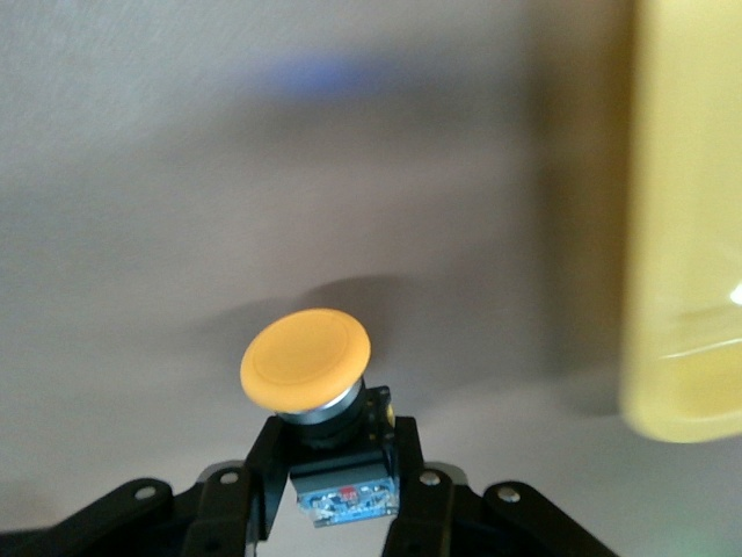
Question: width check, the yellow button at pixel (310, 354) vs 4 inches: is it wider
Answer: No

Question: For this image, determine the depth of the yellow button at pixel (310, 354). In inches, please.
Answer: 5.6 inches

